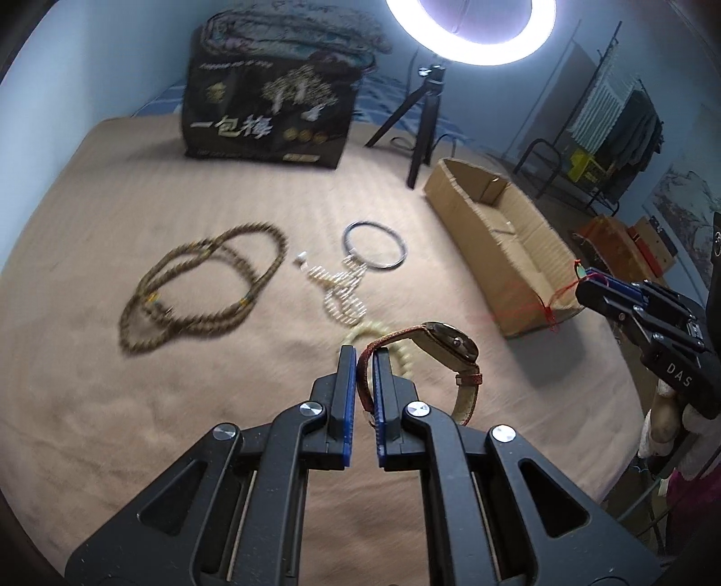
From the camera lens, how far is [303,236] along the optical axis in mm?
272

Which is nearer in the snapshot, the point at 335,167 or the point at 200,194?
the point at 200,194

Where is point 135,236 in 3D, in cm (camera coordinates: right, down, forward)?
(-22.8, -5.0, 20.8)

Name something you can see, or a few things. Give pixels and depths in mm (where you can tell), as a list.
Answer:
- bed cover [113, 406]
- black printed bag [271, 113]: 296 mm
- dark bangle [374, 246]
- brown bead necklace [198, 289]
- wristwatch [451, 345]: 117 mm
- pearl strand [340, 295]

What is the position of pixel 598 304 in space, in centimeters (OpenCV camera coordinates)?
(14.9, 1.2, 12.8)

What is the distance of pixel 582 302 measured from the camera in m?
0.139

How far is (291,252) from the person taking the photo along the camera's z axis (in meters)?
0.256

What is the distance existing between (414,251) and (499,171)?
19.84 inches

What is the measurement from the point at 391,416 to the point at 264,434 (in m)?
0.038

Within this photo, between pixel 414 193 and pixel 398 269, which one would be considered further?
pixel 414 193

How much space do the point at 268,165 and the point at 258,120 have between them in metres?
0.066

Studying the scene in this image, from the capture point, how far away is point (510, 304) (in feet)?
0.835

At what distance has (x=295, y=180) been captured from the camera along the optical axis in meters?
0.328

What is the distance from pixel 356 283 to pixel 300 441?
196mm

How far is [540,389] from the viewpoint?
241 mm

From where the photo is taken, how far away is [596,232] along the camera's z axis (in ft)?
4.038

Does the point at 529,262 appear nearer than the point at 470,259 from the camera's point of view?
No

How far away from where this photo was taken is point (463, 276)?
0.306 metres
